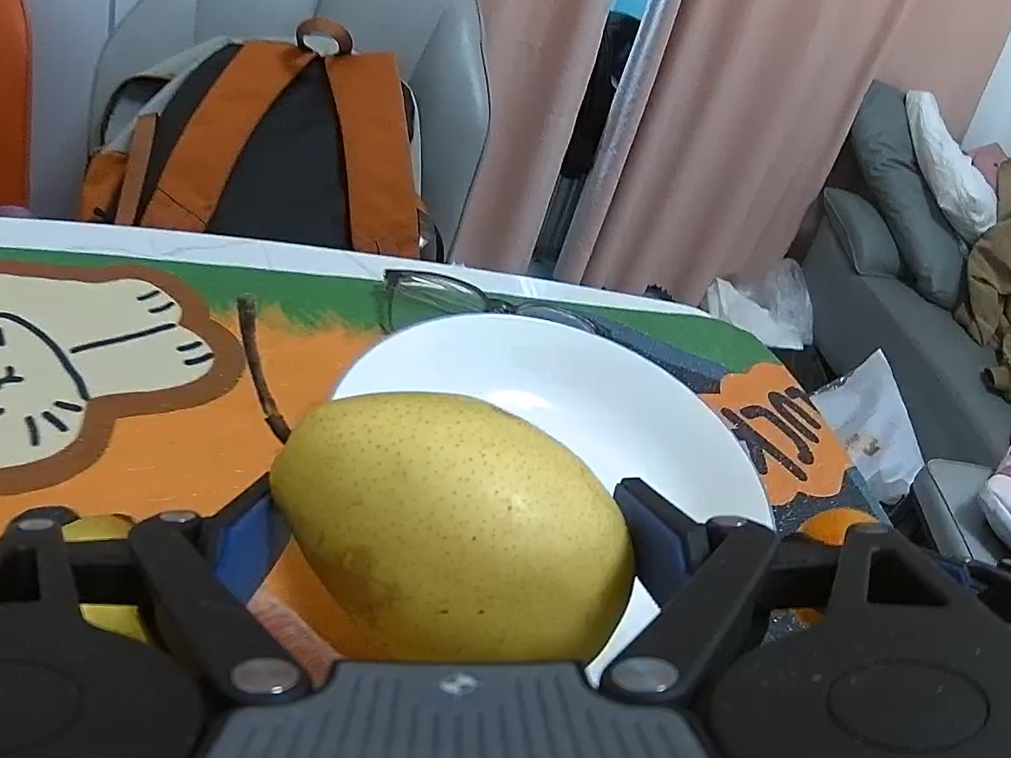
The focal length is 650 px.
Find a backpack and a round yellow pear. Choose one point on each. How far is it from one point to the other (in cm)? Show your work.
Backpack: pixel (285, 143), depth: about 60.2 cm
Round yellow pear: pixel (450, 523), depth: about 10.7 cm
Difference in the image plane: about 27.4 cm
Depth difference = 60.2 - 10.7 = 49.5 cm
Distance = sqrt(difference in the image plane^2 + depth difference^2) = sqrt(27.4^2 + 49.5^2) = 56.6 cm
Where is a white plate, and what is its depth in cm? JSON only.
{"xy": [585, 390], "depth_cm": 33.5}
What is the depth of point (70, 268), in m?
0.346
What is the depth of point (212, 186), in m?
0.569
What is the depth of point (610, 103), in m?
1.587
